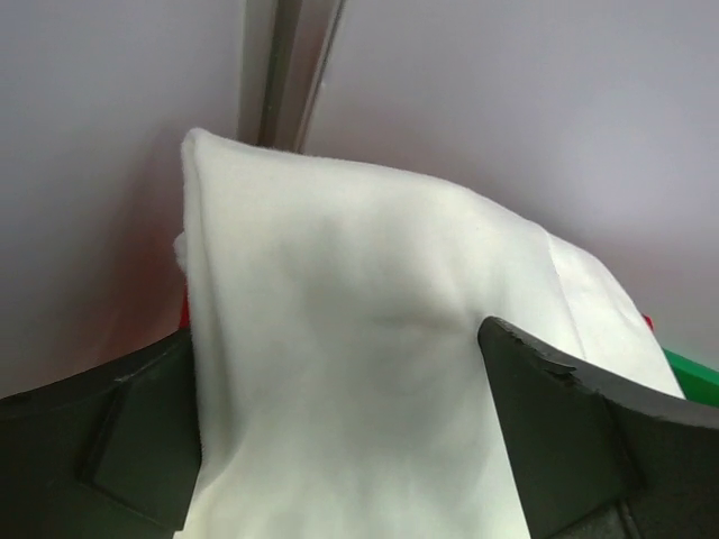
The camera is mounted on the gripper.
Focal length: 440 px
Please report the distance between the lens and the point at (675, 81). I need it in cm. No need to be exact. It's about 16 cm away.
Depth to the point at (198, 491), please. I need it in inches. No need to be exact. Estimated at 5 in.
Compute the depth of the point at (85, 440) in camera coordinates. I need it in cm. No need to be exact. Roughly 7 cm.
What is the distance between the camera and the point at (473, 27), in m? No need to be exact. The depth is 0.16 m.
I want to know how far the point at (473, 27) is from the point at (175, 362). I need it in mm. About 156 mm.
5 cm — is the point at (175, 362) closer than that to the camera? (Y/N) N
